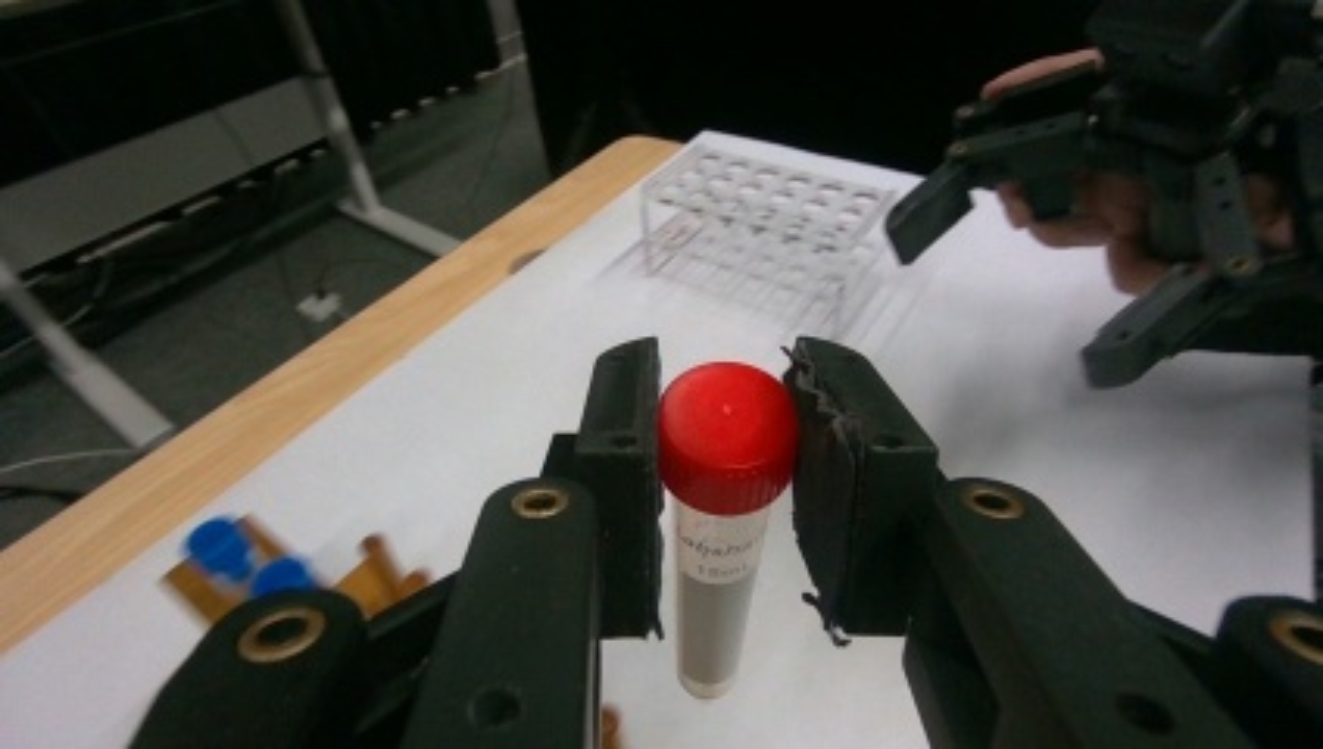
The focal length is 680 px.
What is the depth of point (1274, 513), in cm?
33.4
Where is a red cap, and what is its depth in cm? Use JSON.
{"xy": [728, 429], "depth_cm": 8.9}
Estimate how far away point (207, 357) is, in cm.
146.0
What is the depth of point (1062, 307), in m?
0.459
